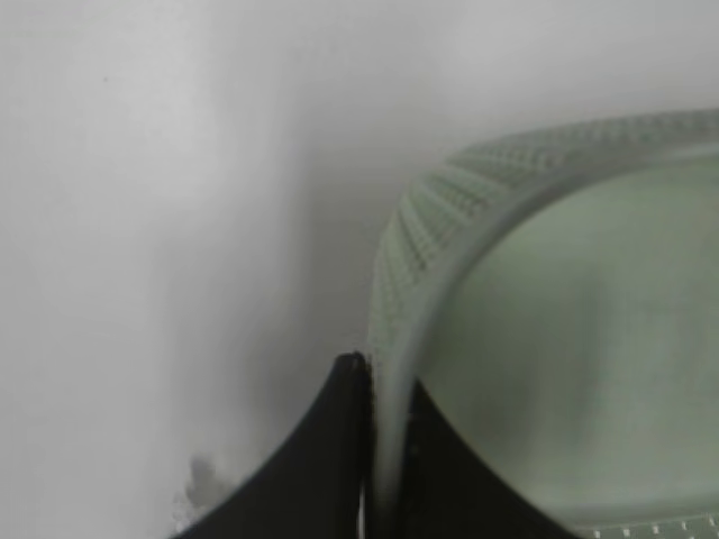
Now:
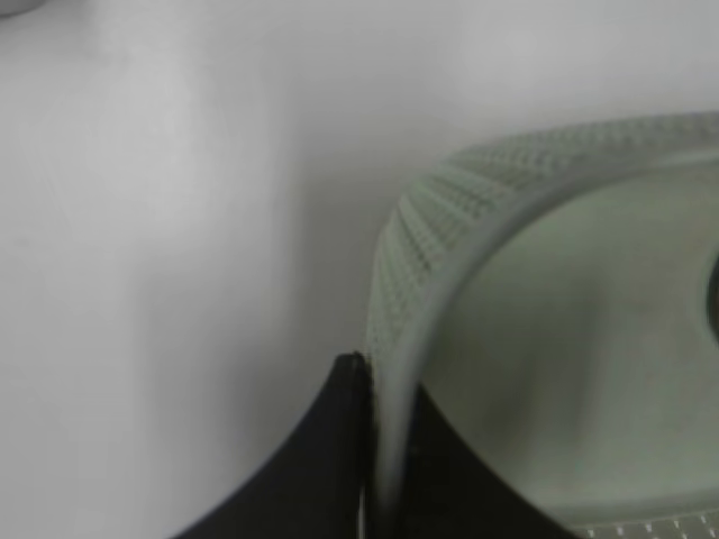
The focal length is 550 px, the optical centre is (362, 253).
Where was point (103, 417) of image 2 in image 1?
[192, 260]
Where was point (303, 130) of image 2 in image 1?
out of view
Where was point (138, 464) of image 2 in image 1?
[223, 306]
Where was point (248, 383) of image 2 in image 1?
[323, 230]
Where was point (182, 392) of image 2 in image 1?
[263, 238]
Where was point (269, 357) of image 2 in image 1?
[341, 205]
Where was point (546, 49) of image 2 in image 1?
out of view
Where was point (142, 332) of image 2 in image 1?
[226, 178]
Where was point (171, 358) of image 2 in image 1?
[252, 204]
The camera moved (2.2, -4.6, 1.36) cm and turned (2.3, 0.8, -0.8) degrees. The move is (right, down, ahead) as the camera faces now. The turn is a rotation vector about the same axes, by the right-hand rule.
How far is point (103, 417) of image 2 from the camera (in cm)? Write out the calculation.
In image 1: (192, 260)
Lens distortion: small
Corrected for the turn = (192, 260) rotated by (-2.3, -0.8, 0.8) degrees = (183, 280)
Parallax in y = 280 - 417 = -137 px
Pixels from centre = 280 - 253 = 27 px
Depth = (focal length * move down - pixels from centre * move ahead) / parallax = (550 * (-4.6) - 27 * 1.36) / (-137) = (-2530 - 36.72) / (-137) = -2566.72 / (-137) = 18.7 cm
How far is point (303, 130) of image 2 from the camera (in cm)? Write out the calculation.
In image 1: out of view, so can't triangulate
Depth ≈ 17.6 cm
